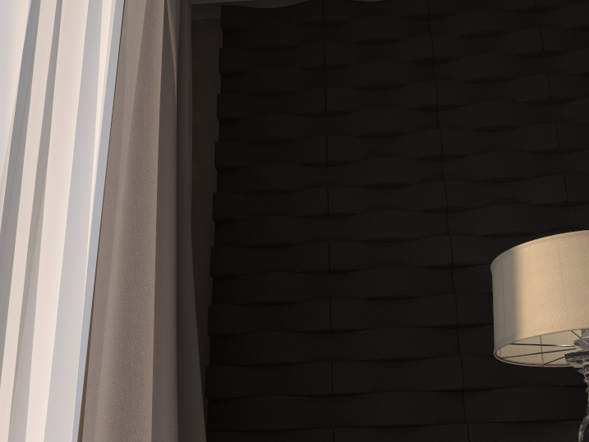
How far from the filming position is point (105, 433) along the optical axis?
1444 millimetres

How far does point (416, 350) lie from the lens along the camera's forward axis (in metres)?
2.24

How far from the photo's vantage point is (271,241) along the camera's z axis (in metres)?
2.42

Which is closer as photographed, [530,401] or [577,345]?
[577,345]

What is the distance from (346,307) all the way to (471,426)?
526mm

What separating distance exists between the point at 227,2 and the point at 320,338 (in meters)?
1.44

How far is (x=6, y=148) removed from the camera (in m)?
0.84

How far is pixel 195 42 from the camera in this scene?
9.43 ft

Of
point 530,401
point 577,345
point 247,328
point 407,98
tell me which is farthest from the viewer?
point 407,98

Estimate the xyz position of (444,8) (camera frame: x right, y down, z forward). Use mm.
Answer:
(567, -803, 2697)

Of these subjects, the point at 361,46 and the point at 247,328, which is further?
the point at 361,46

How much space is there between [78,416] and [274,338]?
2.69ft

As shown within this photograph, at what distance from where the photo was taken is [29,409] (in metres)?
1.07

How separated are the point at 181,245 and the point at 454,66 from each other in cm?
121

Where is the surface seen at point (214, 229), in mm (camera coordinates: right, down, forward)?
(-279, 30, 2563)

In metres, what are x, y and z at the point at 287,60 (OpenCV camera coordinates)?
(-0.03, -0.61, 2.72)

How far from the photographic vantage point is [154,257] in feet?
5.38

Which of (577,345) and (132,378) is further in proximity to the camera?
(577,345)

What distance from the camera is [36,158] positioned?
1.03 m

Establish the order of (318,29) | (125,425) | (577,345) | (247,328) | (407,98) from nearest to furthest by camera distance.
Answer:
(125,425), (577,345), (247,328), (407,98), (318,29)

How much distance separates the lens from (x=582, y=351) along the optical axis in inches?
66.6

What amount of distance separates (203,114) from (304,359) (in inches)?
40.4

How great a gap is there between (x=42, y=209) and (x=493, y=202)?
1662 mm
